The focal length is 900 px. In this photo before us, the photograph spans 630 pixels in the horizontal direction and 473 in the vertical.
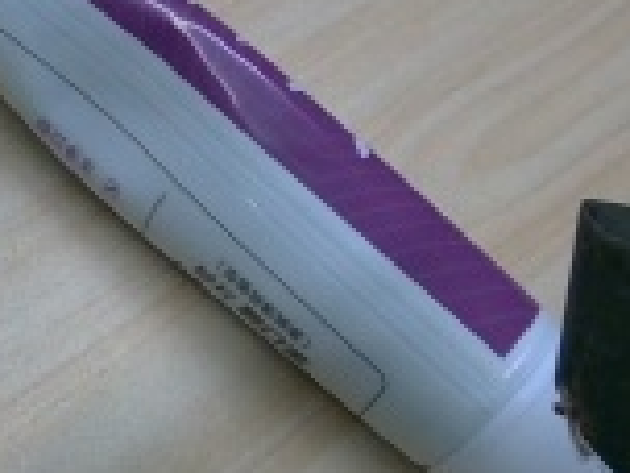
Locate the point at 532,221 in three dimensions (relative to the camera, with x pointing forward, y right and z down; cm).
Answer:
(18.4, 4.1, -0.3)

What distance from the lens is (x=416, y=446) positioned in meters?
0.14

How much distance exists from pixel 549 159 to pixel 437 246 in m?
0.07

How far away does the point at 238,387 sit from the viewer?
147 millimetres

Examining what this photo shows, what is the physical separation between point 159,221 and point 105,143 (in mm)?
15

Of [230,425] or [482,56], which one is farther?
[482,56]

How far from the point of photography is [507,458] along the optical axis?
134 millimetres

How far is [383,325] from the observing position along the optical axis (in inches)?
5.14

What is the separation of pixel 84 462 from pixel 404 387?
0.158 ft

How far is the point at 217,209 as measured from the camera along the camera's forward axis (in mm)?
136

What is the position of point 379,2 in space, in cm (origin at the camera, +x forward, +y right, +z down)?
(20.6, 1.4, -5.3)

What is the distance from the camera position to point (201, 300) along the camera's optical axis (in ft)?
0.50

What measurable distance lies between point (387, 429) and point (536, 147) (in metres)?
0.08

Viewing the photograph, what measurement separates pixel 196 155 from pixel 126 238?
2.7 cm

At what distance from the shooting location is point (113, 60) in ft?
0.45

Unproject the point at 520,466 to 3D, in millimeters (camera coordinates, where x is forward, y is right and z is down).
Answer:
(134, 28, 32)

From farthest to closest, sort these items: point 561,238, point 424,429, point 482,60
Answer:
point 482,60 → point 561,238 → point 424,429

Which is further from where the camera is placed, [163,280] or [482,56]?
[482,56]

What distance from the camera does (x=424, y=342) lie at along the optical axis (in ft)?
0.43

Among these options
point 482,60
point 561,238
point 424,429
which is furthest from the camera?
point 482,60

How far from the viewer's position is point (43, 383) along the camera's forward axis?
0.14 m

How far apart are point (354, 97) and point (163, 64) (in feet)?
0.20
